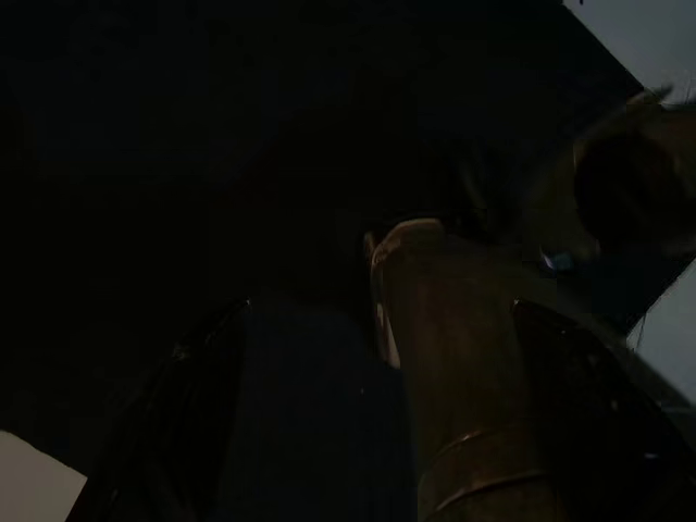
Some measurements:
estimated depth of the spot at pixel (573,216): 296 millimeters
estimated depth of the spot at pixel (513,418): 117 millimeters
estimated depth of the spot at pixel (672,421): 69 millimeters
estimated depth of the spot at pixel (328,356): 541 millimeters
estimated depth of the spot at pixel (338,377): 543 millimeters
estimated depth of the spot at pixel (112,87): 502 millimeters
